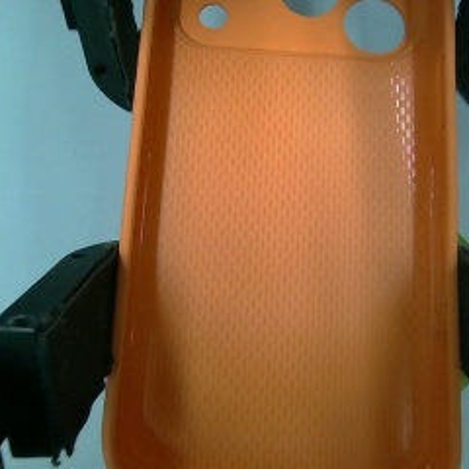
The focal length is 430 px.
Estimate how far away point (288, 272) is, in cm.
8.9
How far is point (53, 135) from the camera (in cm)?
18.2
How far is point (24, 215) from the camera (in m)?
0.175
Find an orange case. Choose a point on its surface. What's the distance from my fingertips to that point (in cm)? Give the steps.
Where the fingertips would meet: pixel (273, 266), depth ≈ 11.2 cm
Orange case: pixel (288, 356), depth ≈ 8.6 cm
Ahead = object depth - fingertip depth = 8.6 - 11.2 = -2.6 cm
Right of the fingertips ≈ 0.1 cm
Down from the fingertips ≈ 1.6 cm
Distance = √(ahead² + right² + down²) = √((-2.6)² + 0.1² + 1.6²) = 3.1 cm
